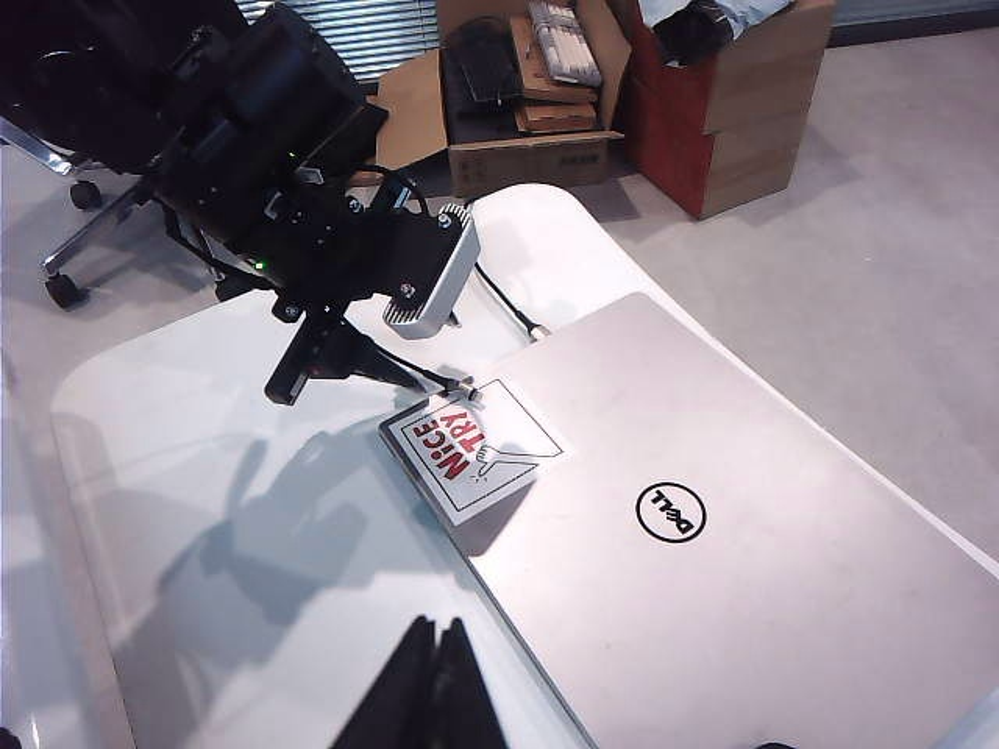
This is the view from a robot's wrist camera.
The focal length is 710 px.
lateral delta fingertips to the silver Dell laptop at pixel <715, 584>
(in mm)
That's 117 millimeters to the right.
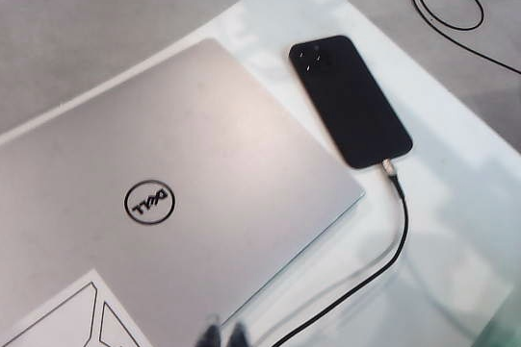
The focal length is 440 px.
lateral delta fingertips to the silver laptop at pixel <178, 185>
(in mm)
That's 69 millimeters to the left.
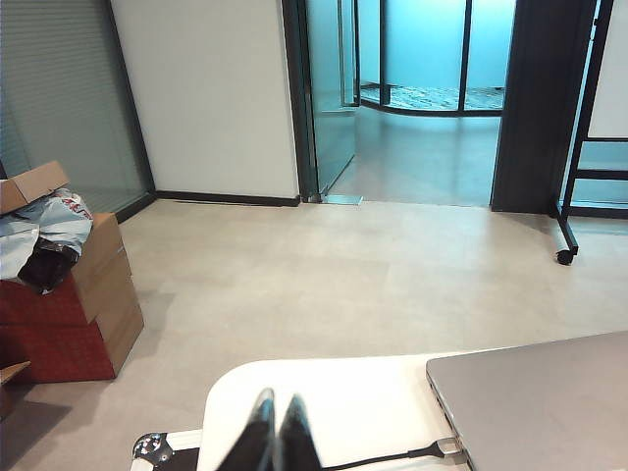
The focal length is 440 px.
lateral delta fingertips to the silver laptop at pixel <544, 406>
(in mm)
That's 187 millimeters to the right.
